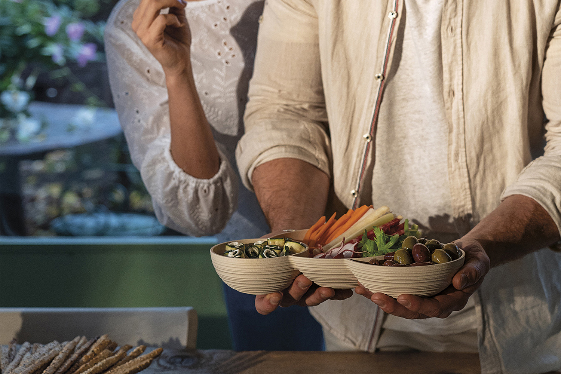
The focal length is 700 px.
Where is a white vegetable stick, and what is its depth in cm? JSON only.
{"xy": [361, 226], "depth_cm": 93.8}
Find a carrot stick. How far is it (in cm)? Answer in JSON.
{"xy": [349, 222], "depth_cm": 96.6}
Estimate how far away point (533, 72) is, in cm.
109.4
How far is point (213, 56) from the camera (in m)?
1.36
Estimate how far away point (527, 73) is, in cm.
107.2
